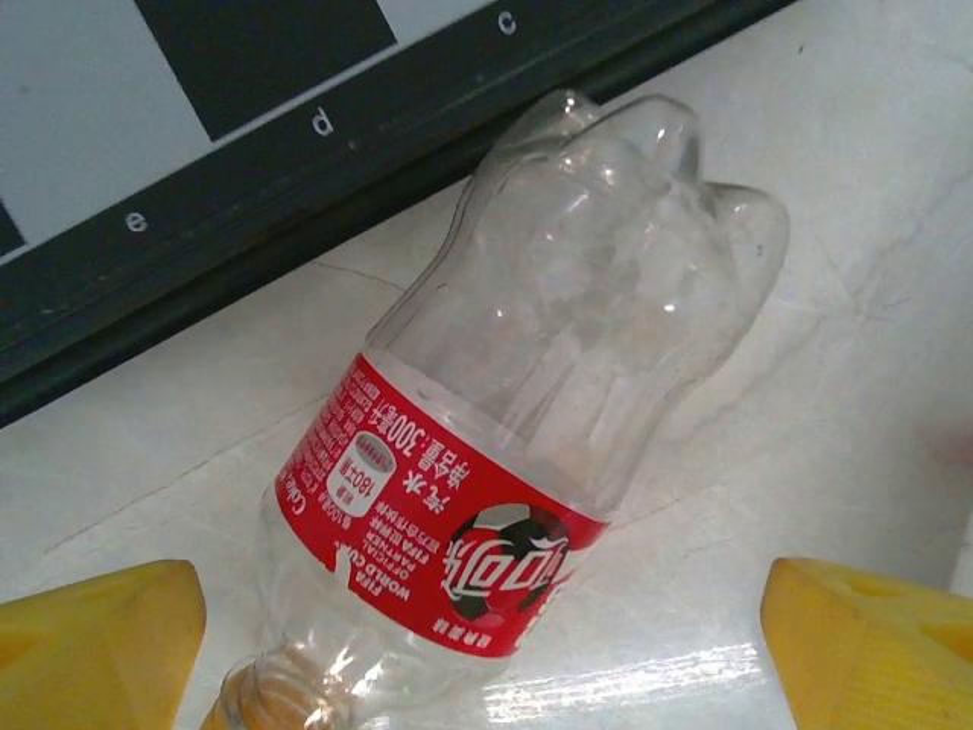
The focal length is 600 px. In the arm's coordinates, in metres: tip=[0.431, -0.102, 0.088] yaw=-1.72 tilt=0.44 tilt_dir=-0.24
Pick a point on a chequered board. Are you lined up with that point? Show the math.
Chequered board: pixel (230, 122)
Going straight down, the gripper lands at: (481, 579)
Error right in the image ≈ -0.046 m
Error up in the image ≈ 0.081 m
Image right, in the arm's axes = (cos(yaw), sin(yaw)) = (cos(-1.72), sin(-1.72)) = (-0.149, -0.989)
Image up, in the arm's axes = (-sin(yaw), cos(yaw)) = (0.989, -0.149)
Move = error right · image right + error up · image up = -0.046 · (-0.149, -0.989) + 0.081 · (0.989, -0.149) = (0.087, 0.033) m
New position = tip + move = (0.431, -0.102) + (0.087, 0.033) = (0.518, -0.069) m
Distance to move = √(0.087² + 0.033²) = 0.093 m
Lined up (within 0.02 m)? 0.093 ≥ 0.02, so no
